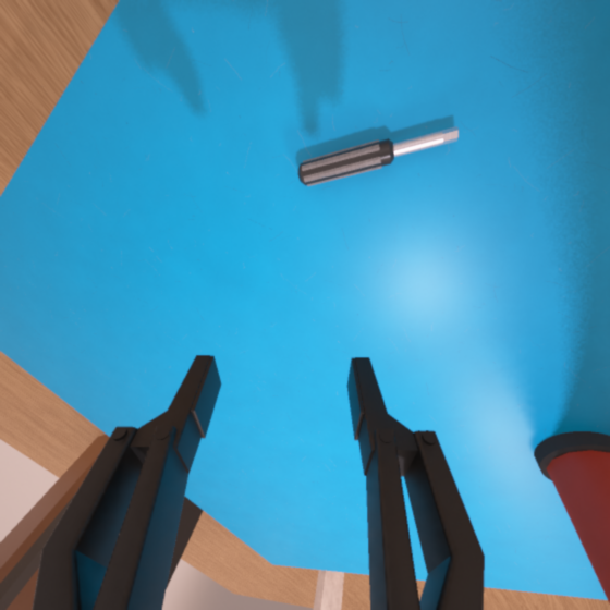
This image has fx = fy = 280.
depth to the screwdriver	210 mm
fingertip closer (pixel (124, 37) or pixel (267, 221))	pixel (267, 221)
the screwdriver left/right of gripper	right
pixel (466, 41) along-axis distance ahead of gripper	157 mm
